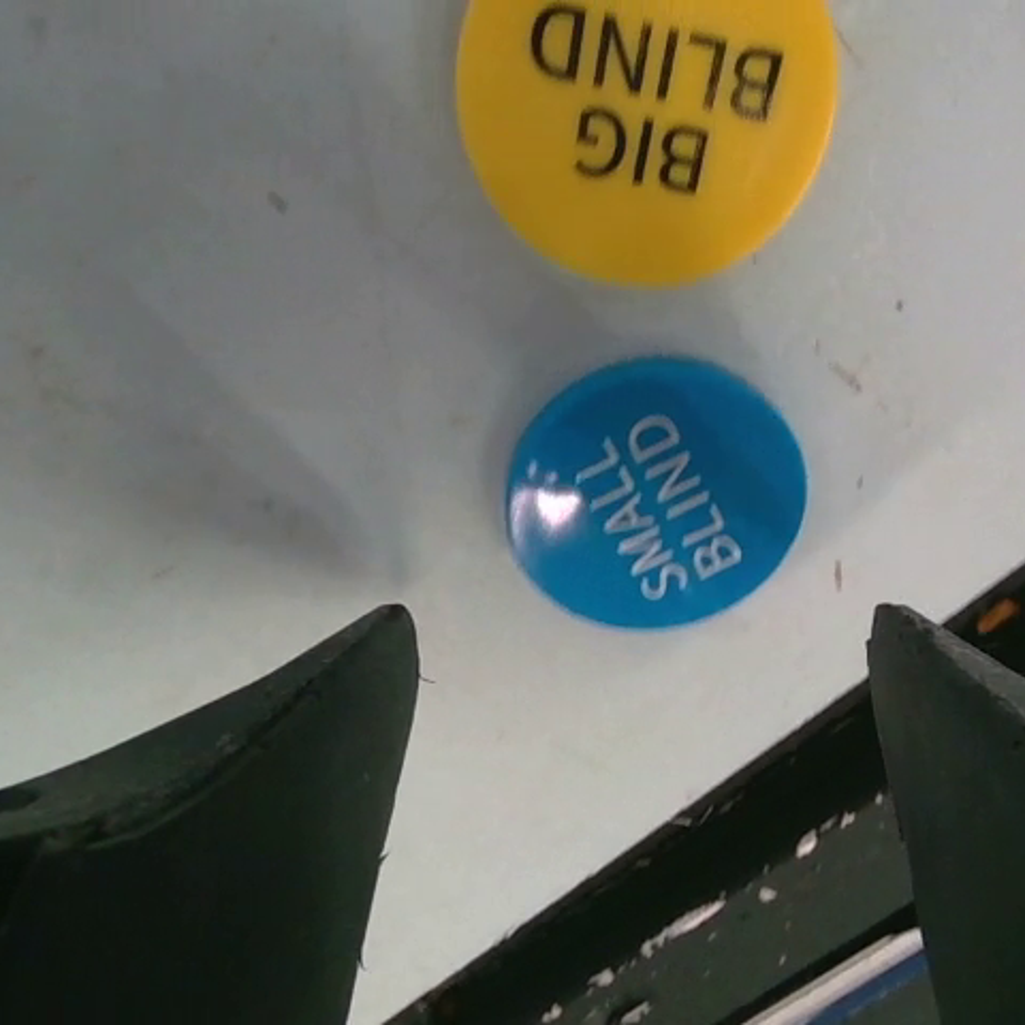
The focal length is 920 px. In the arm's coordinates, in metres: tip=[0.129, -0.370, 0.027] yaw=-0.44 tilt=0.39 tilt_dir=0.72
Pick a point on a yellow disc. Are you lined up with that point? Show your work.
Yellow disc: pixel (641, 105)
Spot straight below the gripper: (631, 589)
Gap right in the picture ≈ 0.003 m
Gap up in the picture ≈ 0.076 m
Picture right, in the arm's axes = (cos(yaw), sin(yaw)) = (cos(-0.44), sin(-0.44)) = (0.905, -0.426)
Picture up, in the arm's axes = (-sin(yaw), cos(yaw)) = (0.426, 0.905)
Move = gap right × picture right + gap up × picture up = 0.003 × (0.905, -0.426) + 0.076 × (0.426, 0.905) = (0.035, 0.068) m
Target = tip + move = (0.129, -0.370) + (0.035, 0.068) = (0.164, -0.302) m
Distance to move = √(0.035² + 0.068²) = 0.076 m
Lined up (within 0.02 m)? 0.076 ≥ 0.02, so no
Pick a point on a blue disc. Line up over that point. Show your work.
Blue disc: pixel (660, 475)
Spot straight below the gripper: (631, 589)
Gap right in the picture ≈ 0.005 m
Gap up in the picture ≈ 0.021 m
Picture right, in the arm's axes = (cos(yaw), sin(yaw)) = (cos(-0.44), sin(-0.44)) = (0.905, -0.426)
Picture up, in the arm's axes = (-sin(yaw), cos(yaw)) = (0.426, 0.905)
Move = gap right × picture right + gap up × picture up = 0.005 × (0.905, -0.426) + 0.021 × (0.426, 0.905) = (0.013, 0.017) m
Target = tip + move = (0.129, -0.370) + (0.013, 0.017) = (0.142, -0.353) m
Distance to move = √(0.013² + 0.017²) = 0.021 m
Lined up already (within 0.02 m)? 0.021 ≥ 0.02, so no
